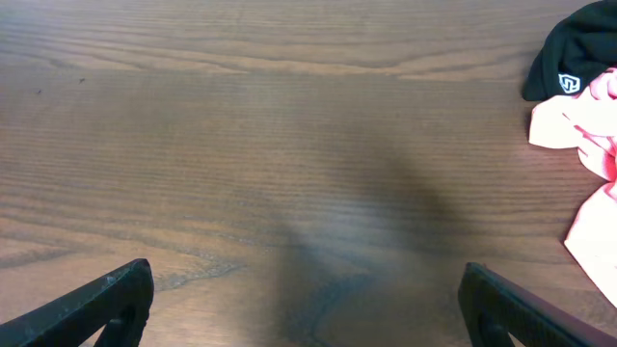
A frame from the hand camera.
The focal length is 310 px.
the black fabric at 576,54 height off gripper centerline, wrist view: Up 0.054 meters.
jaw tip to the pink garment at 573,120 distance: 0.249 meters.
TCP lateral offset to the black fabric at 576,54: Right 0.210 meters.
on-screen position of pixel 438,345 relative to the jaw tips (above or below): Below.
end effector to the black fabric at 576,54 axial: 0.188 meters.
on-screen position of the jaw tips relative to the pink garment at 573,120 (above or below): Below.
